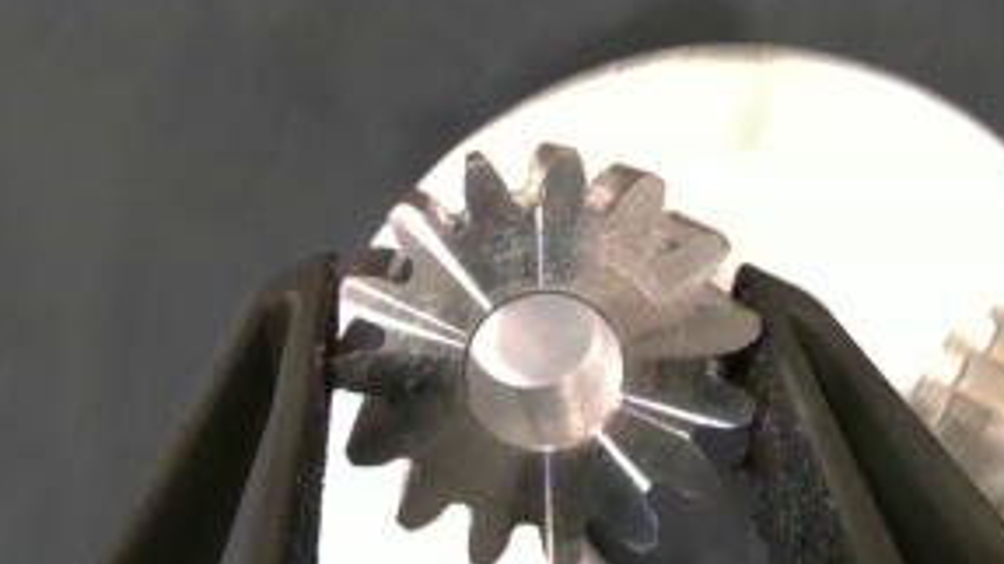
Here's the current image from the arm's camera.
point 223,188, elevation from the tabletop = 0 centimeters
